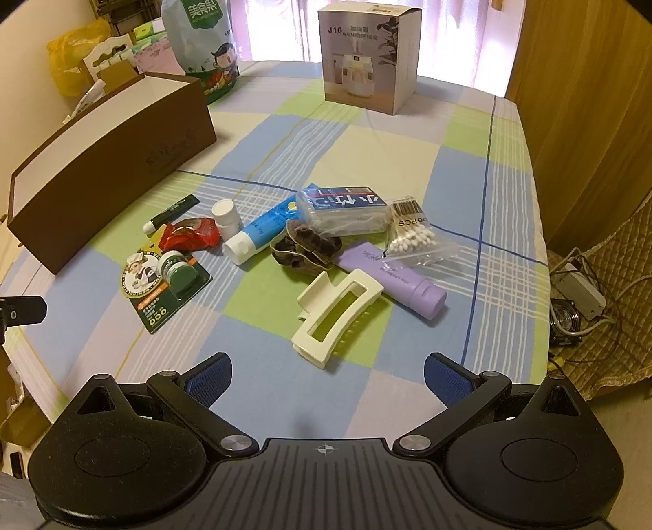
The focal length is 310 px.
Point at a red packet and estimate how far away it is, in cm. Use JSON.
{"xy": [188, 236], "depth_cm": 31.6}
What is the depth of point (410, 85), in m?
0.467
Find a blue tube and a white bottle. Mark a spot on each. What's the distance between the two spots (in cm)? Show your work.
Blue tube: at (261, 232), depth ≈ 30.6 cm
White bottle: at (226, 215), depth ≈ 29.6 cm
Offset across the image ≈ 3.9 cm
Depth offset = 30.6 − 29.6 = 1.0 cm
Total distance = √(offset across the image² + depth offset²) = √(3.9² + 1.0²) = 4.0 cm
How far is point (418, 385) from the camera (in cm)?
24.3
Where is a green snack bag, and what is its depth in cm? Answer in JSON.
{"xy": [200, 44], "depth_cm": 41.9}
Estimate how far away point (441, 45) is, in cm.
102.3
